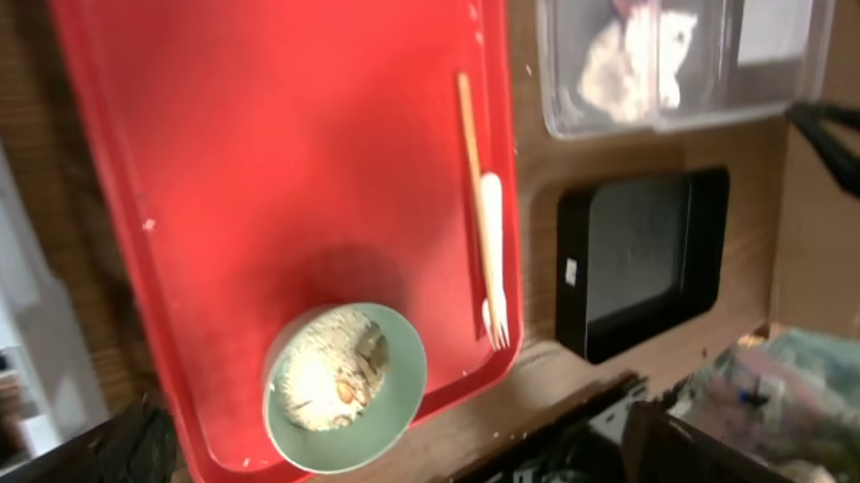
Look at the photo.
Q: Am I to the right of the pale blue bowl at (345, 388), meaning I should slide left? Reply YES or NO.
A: YES
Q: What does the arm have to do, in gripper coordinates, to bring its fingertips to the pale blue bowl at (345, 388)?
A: left by 0.039 meters, then down by 0.162 meters, then forward by 0.195 meters
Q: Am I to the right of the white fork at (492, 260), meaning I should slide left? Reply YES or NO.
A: NO
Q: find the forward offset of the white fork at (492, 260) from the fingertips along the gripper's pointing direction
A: 0.299 meters
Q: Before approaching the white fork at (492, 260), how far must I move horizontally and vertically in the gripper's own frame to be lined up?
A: right by 0.082 meters, then down by 0.109 meters
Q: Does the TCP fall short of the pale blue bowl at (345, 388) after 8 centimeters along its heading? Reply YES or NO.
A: YES
